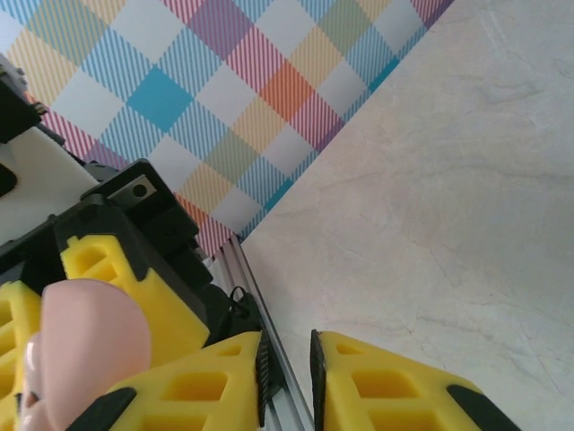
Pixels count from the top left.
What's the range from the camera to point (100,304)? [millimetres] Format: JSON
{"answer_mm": 82}
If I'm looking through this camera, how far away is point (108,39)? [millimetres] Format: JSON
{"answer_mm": 583}
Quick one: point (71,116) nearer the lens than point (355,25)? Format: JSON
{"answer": true}
